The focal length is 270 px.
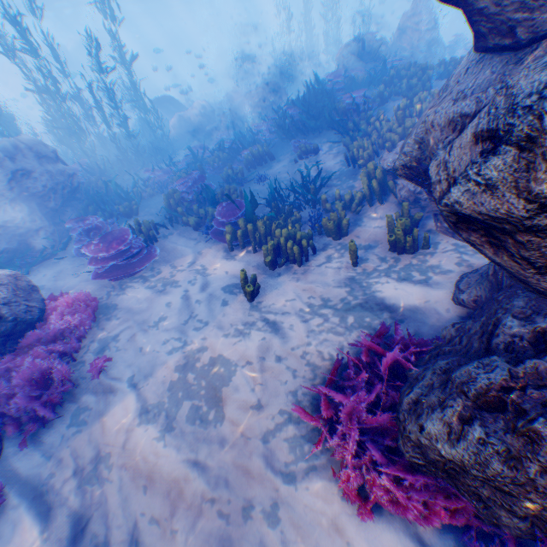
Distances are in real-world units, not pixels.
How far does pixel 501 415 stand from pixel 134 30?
3402 inches

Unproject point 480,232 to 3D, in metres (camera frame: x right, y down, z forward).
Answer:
(1.99, -0.40, 2.63)

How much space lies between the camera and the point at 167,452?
11.8 feet

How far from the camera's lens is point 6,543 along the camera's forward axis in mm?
3268

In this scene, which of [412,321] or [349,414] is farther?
[412,321]

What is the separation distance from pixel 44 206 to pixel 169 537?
30.2 feet

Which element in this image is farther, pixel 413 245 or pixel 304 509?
pixel 413 245

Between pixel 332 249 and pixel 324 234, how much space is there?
748mm

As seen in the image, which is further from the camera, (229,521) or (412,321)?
(412,321)

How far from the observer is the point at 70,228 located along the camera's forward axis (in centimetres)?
903

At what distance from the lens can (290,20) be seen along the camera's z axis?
70.3ft

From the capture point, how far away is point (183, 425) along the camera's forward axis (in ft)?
12.4

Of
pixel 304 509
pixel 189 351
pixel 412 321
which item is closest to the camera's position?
pixel 304 509

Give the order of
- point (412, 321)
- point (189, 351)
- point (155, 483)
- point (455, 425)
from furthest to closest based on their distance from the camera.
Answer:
point (189, 351), point (412, 321), point (155, 483), point (455, 425)

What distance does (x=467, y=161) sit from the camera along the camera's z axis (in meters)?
2.52

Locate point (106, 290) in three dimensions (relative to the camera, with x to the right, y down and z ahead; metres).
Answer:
(-3.93, 0.39, 6.44)

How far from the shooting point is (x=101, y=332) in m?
5.36

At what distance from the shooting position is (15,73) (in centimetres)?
3055

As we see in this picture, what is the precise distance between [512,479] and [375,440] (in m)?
1.24

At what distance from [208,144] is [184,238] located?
13159mm

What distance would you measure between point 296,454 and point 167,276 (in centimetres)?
471

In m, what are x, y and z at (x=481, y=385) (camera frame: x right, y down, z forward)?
(1.77, 0.95, 2.33)

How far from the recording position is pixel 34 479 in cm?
362
